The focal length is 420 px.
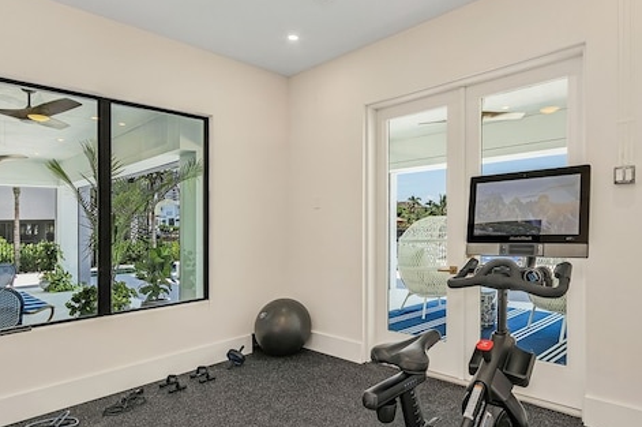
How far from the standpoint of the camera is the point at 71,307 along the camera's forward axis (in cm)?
326

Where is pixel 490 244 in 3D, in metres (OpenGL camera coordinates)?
(1.12, -0.21, -2.75)

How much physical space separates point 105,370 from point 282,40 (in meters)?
3.01

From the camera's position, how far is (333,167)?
412 cm

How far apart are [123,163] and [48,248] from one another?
2.79 ft

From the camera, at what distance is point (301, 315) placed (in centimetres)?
409

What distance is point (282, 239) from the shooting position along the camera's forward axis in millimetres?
4599

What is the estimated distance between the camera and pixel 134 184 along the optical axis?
12.0ft

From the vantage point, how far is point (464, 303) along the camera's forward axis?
3261 millimetres

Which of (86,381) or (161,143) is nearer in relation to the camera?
(86,381)

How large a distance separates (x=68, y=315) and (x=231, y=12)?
256 centimetres

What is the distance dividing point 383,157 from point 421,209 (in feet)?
2.06

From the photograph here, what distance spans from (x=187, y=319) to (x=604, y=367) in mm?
3175

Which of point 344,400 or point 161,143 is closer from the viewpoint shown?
point 344,400

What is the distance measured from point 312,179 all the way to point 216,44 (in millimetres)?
1526

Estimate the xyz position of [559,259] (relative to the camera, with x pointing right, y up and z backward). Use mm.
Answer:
(1671, -324, -2886)

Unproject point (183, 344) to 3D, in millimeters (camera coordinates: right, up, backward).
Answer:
(-1192, -1139, -3781)

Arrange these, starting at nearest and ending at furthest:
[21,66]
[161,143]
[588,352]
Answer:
[588,352] < [21,66] < [161,143]

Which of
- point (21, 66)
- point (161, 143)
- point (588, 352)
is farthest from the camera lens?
point (161, 143)

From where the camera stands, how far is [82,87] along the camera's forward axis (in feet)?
10.7

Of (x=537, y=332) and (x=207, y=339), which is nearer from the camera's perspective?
(x=537, y=332)

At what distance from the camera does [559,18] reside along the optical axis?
265 cm

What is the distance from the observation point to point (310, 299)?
14.3ft
